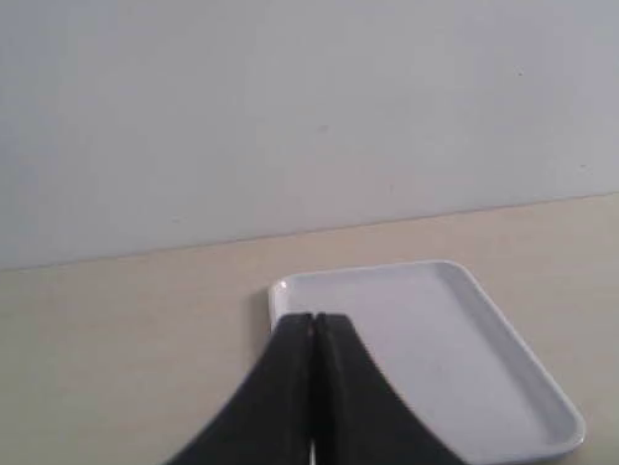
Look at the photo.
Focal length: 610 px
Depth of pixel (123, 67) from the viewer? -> 58.9 cm
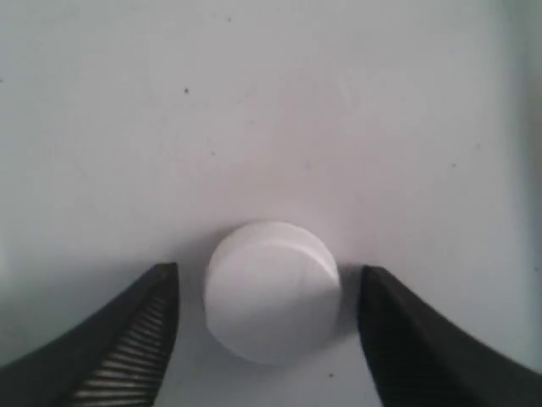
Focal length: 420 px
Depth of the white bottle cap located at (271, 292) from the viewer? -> 10.8 cm
